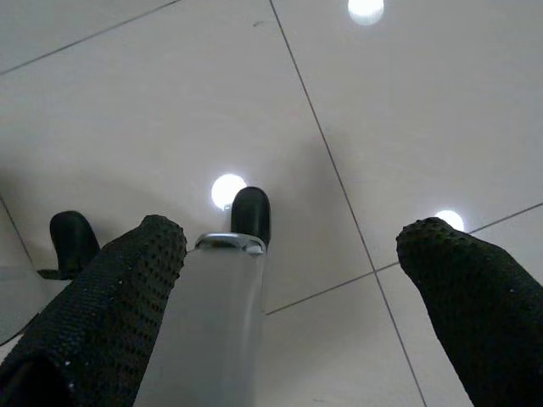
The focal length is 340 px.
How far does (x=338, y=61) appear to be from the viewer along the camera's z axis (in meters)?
0.58

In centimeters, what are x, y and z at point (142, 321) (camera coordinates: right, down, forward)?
(-2.7, 2.6, 7.4)

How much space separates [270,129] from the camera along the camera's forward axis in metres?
0.59

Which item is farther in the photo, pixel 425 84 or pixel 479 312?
pixel 425 84

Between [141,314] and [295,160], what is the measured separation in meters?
0.53

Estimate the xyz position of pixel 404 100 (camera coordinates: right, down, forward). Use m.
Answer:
(0.230, -0.174, 0.580)

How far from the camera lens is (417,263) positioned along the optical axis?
3.65 inches

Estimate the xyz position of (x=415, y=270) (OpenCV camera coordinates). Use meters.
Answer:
(0.040, 0.019, 0.094)

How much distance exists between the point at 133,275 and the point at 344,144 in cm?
55.3

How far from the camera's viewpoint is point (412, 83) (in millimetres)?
577

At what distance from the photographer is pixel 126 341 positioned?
0.07 metres

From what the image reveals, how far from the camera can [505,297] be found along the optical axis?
65mm

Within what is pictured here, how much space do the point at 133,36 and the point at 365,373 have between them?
72.0 cm

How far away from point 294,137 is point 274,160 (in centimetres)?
5.3

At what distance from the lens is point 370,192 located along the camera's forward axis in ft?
1.96

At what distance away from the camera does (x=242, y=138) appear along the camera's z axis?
0.58 meters

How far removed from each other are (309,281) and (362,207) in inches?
6.39

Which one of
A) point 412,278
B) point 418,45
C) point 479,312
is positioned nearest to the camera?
point 479,312

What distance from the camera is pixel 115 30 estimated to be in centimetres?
56.9

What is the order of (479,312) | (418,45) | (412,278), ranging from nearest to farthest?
(479,312)
(412,278)
(418,45)

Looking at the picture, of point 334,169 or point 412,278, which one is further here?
point 334,169

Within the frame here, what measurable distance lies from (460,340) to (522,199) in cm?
65.5

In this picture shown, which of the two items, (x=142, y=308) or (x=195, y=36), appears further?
(x=195, y=36)
